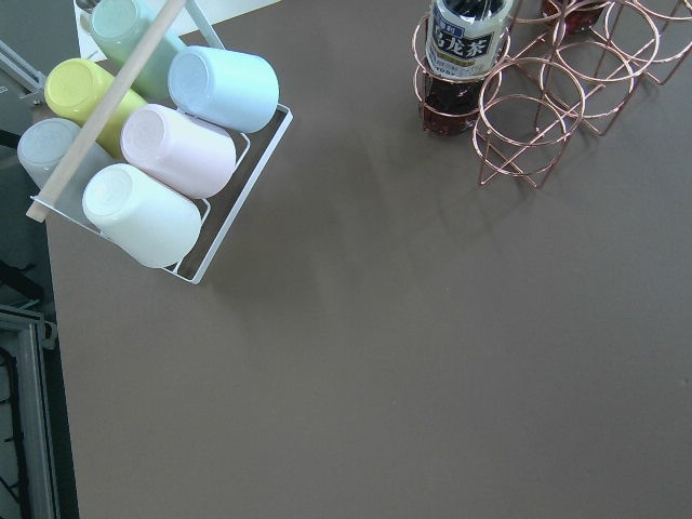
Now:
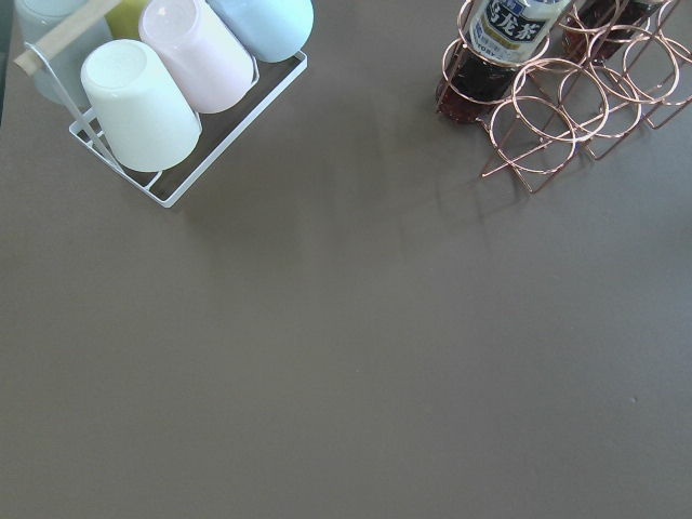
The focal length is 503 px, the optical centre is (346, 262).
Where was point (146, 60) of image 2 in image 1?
[131, 179]
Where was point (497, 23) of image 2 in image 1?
[445, 47]
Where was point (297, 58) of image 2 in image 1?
[282, 112]
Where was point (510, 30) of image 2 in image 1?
[460, 51]
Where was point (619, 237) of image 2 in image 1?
[639, 211]
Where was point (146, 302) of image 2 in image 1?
[195, 374]
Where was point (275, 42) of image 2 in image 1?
[249, 117]
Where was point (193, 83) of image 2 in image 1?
[181, 182]
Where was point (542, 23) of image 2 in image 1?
[488, 37]
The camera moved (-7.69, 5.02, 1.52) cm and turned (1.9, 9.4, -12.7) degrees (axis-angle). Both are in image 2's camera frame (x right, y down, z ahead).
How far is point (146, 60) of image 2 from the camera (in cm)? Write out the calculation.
Same point in image 1: (131, 179)
Lens distortion: small
With the camera's turn undone = (131, 179) rotated by (-1.9, -9.4, 12.7) degrees = (52, 131)
Parallax in x = 52 − 146 = -94 px
Pixels from centre = 52 − 346 = -294 px
Depth = (focal length × move right − pixels from centre × move ahead) / parallax = (503 × (-7.69) − (-294) × 1.52) / (-94) = (-3868.07 − (-446.88)) / (-94) = -3421.19 / (-94) = 36.4 cm
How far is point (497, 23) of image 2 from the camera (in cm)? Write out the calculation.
Same point in image 1: (445, 47)
Lens distortion: small
With the camera's turn undone = (445, 47) rotated by (-1.9, -9.4, 12.7) degrees = (402, 88)
Parallax in x = 402 − 497 = -95 px
Pixels from centre = 402 − 346 = 56 px
Depth = (focal length × move right − pixels from centre × move ahead) / parallax = (503 × (-7.69) − 56 × 1.52) / (-95) = (-3868.07 − 85.12) / (-95) = -3953.19 / (-95) = 41.6 cm
